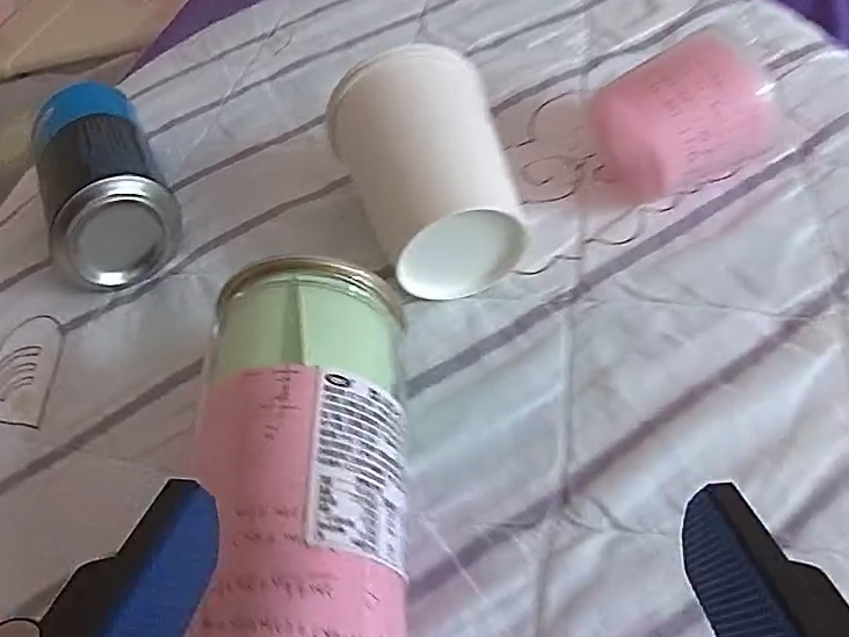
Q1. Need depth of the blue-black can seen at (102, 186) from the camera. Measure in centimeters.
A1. 28.5 centimeters.

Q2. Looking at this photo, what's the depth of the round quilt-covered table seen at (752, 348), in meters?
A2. 0.249 meters.

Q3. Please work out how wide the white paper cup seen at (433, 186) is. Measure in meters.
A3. 0.061 meters.

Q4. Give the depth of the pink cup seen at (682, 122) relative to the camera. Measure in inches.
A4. 10.7 inches.

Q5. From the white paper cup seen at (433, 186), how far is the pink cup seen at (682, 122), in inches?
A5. 4.2 inches.

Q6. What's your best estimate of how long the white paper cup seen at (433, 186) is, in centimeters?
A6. 10.8 centimeters.

